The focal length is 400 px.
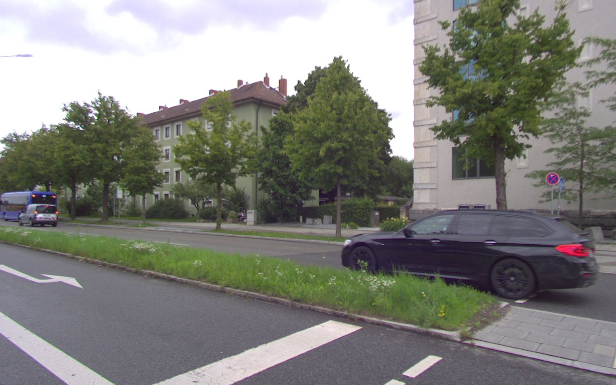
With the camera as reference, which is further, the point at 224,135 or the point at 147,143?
the point at 147,143

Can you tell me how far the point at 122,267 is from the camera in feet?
31.3

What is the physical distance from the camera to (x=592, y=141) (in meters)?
21.6

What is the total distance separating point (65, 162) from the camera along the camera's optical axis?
3535 cm

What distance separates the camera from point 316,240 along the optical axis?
20890 millimetres

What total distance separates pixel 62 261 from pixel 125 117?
28.6 meters

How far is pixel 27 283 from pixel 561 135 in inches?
841

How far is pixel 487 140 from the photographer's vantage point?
14830 mm

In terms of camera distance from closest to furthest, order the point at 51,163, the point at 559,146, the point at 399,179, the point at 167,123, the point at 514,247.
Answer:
the point at 514,247
the point at 559,146
the point at 51,163
the point at 167,123
the point at 399,179

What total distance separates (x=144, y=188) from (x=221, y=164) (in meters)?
9.94

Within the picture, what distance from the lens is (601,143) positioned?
63.7ft

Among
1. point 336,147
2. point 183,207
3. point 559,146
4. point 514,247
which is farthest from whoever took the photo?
point 183,207

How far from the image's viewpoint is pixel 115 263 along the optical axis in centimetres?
994

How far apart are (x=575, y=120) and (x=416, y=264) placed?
20313 mm

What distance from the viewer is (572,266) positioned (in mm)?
5901

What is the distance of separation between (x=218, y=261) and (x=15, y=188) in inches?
2280

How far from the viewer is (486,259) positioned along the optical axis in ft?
22.2

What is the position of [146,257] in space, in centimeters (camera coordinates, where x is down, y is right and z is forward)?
(150, -385, 966)

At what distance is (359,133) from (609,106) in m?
11.0

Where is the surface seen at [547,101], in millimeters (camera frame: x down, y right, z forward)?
(-3037, 8222, 13564)

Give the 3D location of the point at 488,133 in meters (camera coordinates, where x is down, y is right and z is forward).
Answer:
(-2.00, 6.27, 13.79)

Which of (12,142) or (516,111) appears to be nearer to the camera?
(516,111)

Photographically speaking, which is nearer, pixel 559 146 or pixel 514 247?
pixel 514 247
